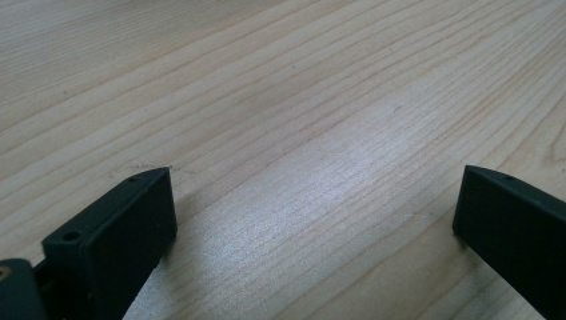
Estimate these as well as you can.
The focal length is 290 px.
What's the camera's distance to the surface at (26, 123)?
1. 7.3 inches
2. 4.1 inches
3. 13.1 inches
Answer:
2
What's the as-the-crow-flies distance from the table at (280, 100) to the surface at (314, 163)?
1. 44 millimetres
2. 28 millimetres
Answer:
2
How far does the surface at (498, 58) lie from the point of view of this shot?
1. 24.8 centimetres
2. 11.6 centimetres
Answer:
2
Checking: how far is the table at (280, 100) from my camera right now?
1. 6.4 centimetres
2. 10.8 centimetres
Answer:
2
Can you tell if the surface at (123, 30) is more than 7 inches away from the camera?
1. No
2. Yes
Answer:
1
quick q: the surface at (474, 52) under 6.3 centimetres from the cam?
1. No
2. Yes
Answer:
1
